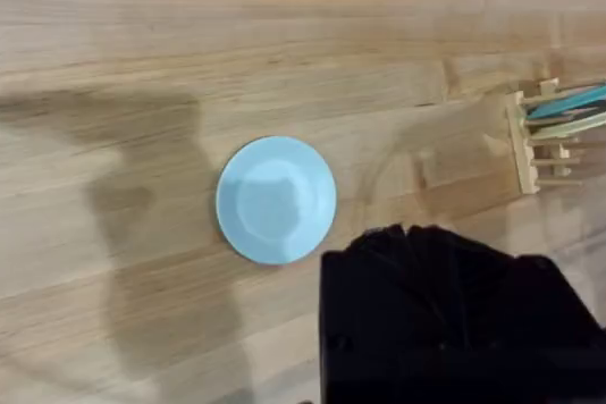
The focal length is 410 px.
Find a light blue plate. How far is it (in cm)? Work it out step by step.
Location: (277, 188)
Edge pixels: (276, 137), (276, 263)
Span in pixels = 263 - 137 = 126 px
Physical span ≈ 11.3 cm
Depth = focal length · physical span / span in pixels = 410 · 11.3 / 126 = 36.8 cm
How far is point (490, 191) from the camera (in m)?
0.50
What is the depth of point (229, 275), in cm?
36.3
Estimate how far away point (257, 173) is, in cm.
36.2
